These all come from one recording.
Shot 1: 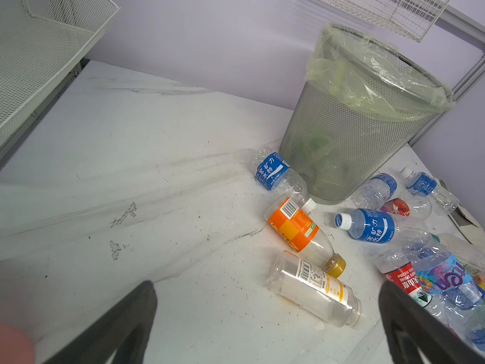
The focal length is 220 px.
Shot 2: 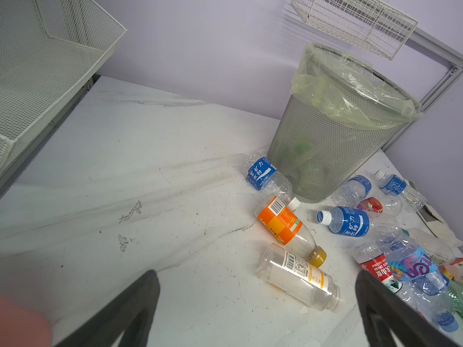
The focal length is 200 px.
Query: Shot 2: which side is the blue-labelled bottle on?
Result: right
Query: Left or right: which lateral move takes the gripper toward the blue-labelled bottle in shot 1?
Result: right
